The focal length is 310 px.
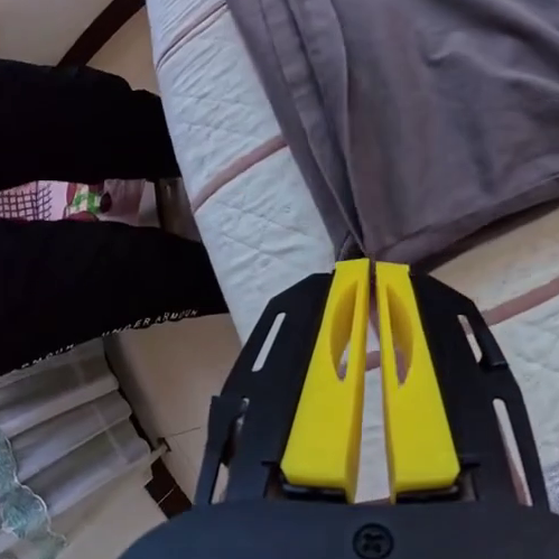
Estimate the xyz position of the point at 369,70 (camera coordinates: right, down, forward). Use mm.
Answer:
(50, -142, 180)

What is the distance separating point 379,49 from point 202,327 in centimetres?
92.1

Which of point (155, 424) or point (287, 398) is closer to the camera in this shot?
point (287, 398)

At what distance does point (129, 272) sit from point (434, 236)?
15.37 inches

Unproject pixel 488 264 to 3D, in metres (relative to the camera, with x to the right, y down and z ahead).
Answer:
(0.133, -0.012, 0.170)

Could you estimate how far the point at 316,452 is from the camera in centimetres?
6.2

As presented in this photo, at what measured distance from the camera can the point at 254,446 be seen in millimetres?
67

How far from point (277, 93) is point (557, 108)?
0.649 ft

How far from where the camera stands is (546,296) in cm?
15.4

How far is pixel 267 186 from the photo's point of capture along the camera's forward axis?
0.237 metres

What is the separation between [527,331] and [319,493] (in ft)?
0.615

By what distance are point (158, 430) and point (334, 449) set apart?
4.383 feet

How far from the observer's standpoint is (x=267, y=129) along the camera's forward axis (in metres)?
0.233

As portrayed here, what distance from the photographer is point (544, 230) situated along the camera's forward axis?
0.499ft

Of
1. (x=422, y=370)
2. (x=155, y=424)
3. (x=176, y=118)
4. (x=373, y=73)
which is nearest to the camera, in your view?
(x=422, y=370)

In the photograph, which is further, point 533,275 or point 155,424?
point 155,424

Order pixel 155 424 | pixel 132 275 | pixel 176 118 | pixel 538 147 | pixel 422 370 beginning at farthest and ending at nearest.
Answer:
pixel 155 424 → pixel 132 275 → pixel 176 118 → pixel 538 147 → pixel 422 370

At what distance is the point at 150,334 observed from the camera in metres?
1.096

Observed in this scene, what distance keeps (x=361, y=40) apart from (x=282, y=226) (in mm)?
146

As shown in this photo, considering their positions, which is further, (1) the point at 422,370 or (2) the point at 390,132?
(2) the point at 390,132

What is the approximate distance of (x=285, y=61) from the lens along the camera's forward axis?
218 mm

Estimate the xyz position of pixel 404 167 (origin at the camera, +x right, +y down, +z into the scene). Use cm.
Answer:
(7.3, -7.1, 17.6)

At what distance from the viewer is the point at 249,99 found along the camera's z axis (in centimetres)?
23.9
